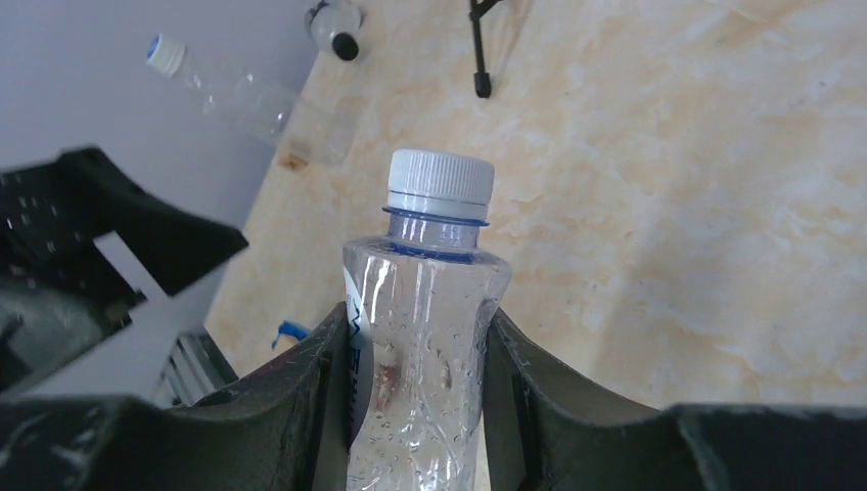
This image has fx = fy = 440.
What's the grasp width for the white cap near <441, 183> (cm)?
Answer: approximately 1.7 centimeters
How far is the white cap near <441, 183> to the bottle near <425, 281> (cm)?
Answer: approximately 2.7 centimeters
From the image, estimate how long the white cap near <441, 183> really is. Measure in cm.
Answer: approximately 2.9 centimeters
